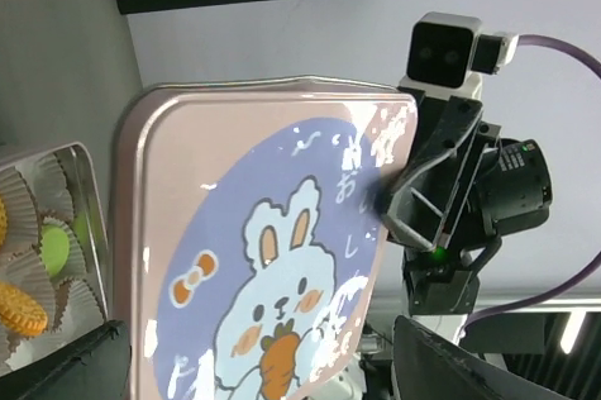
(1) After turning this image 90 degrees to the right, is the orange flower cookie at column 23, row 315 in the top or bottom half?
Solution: top
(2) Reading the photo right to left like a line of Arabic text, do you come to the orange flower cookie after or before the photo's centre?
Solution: after
